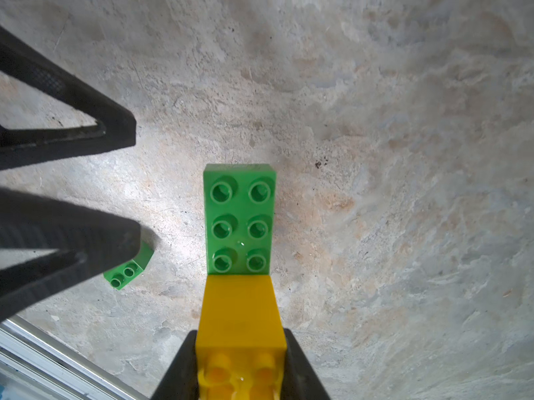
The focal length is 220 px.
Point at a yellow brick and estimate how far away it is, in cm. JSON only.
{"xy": [242, 346], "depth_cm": 7.7}
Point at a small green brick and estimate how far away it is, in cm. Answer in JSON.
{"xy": [119, 275], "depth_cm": 19.0}
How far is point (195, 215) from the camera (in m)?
0.205
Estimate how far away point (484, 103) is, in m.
0.181
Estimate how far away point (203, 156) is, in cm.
18.7
